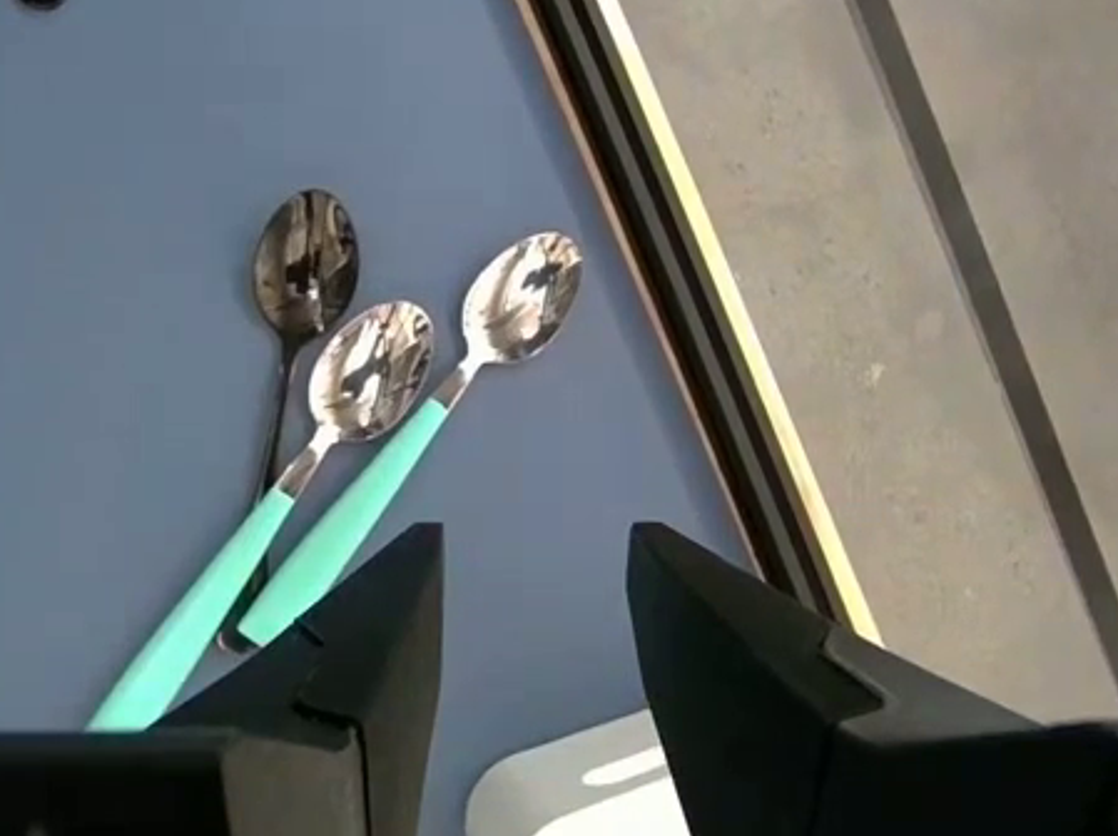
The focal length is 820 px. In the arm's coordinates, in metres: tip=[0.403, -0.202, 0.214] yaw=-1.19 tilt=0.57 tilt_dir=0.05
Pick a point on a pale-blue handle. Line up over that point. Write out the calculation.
Pale-blue handle: pixel (319, 558)
Where the gripper would land: (391, 576)
Offset right in the picture ~ -0.027 m
Offset up in the picture ~ 0.005 m
Picture right, in the arm's axes = (cos(yaw), sin(yaw)) = (cos(-1.19), sin(-1.19)) = (0.372, -0.928)
Picture up, in the arm's axes = (-sin(yaw), cos(yaw)) = (0.928, 0.372)
Move = offset right * picture right + offset up * picture up = -0.027 * (0.372, -0.928) + 0.005 * (0.928, 0.372) = (-0.005, 0.027) m
Target = tip + move = (0.403, -0.202) + (-0.005, 0.027) = (0.398, -0.175) m
Length of the move = sqrt((-0.005)**2 + 0.027**2) = 0.027 m
Lined up already (within 0.02 m)? 0.027 >= 0.02, so no
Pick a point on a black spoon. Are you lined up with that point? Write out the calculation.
Black spoon: pixel (310, 257)
Where the gripper would land: (391, 576)
Offset right in the picture ~ -0.036 m
Offset up in the picture ~ 0.116 m
Picture right, in the arm's axes = (cos(yaw), sin(yaw)) = (cos(-1.19), sin(-1.19)) = (0.372, -0.928)
Picture up, in the arm's axes = (-sin(yaw), cos(yaw)) = (0.928, 0.372)
Move = offset right * picture right + offset up * picture up = -0.036 * (0.372, -0.928) + 0.116 * (0.928, 0.372) = (0.094, 0.077) m
Target = tip + move = (0.403, -0.202) + (0.094, 0.077) = (0.497, -0.125) m
Length of the move = sqrt(0.094**2 + 0.077**2) = 0.122 m
Lined up (within 0.02 m)? 0.122 >= 0.02, so no
